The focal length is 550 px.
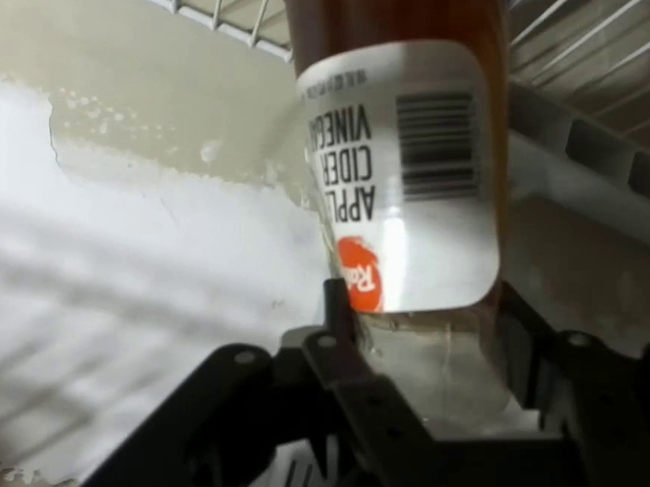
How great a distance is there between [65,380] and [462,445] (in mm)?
273

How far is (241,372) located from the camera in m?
0.111

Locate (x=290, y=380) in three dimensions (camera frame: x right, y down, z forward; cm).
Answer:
(-0.8, 3.0, 11.9)

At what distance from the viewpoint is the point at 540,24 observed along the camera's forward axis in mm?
270

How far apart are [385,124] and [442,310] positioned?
0.171 feet

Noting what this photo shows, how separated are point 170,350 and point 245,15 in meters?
0.235

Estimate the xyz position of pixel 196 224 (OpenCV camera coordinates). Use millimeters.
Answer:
(-81, -12, 342)

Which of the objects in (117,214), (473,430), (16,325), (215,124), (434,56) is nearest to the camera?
(434,56)

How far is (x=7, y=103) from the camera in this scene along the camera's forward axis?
32.4 centimetres

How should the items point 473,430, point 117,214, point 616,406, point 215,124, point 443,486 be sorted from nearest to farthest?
point 443,486 < point 616,406 < point 473,430 < point 117,214 < point 215,124

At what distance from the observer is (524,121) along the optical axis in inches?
12.62

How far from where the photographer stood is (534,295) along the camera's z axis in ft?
1.336

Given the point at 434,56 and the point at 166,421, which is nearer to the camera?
the point at 166,421

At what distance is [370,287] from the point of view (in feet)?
0.493

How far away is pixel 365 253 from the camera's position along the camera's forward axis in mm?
148

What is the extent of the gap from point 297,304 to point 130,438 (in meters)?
0.258

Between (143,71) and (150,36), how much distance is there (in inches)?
1.00

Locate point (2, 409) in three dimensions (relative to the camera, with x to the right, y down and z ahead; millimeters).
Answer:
(-173, 89, 292)

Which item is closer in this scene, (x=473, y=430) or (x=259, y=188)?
(x=473, y=430)

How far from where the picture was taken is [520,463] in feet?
0.294

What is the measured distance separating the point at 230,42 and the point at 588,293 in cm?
32.2

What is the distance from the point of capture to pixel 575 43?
274 millimetres
